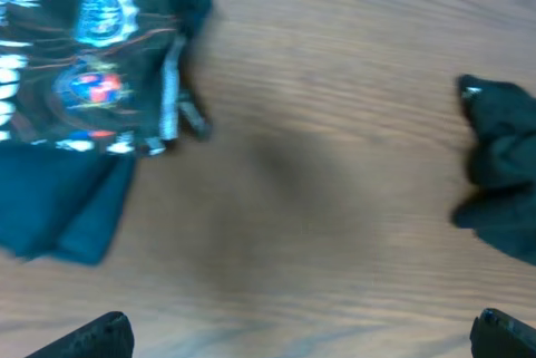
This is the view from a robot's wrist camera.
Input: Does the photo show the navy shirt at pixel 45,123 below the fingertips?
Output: no
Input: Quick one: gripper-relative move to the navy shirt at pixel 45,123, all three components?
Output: 17.2 centimetres to the left / 1.4 centimetres up / 16.6 centimetres forward
